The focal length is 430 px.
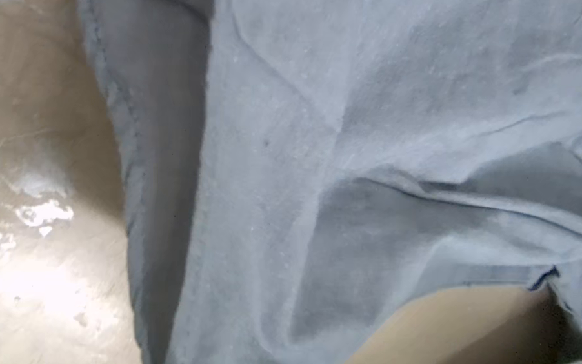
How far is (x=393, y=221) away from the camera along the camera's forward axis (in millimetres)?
214

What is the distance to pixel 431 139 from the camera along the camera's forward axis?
0.203 m

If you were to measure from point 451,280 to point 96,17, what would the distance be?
0.710ft

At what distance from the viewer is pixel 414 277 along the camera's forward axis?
8.88 inches

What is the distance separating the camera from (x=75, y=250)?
154mm

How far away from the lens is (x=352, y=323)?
0.209 metres

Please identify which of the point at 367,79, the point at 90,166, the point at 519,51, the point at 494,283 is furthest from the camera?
the point at 494,283

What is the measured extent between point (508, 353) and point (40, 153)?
12.02 inches

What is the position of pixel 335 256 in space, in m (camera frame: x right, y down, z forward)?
(0.017, 0.030, 0.203)

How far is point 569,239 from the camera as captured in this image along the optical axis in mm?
282

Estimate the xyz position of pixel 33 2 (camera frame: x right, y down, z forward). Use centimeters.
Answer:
(-8.4, -5.6, 12.5)

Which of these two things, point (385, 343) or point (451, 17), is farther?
point (385, 343)

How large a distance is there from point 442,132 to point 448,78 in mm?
20

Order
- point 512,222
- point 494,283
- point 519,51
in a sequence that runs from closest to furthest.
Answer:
point 519,51, point 512,222, point 494,283

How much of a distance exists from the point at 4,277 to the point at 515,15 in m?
0.225

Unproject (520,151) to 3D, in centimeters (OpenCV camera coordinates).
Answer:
(10.8, -1.5, 25.8)

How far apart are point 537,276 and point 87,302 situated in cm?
26.2

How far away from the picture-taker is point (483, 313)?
29.8 cm

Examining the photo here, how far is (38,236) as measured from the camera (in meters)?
0.144

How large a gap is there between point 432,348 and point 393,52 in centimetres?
17.5

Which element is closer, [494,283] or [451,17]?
[451,17]

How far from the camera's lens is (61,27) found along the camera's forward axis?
0.432 ft
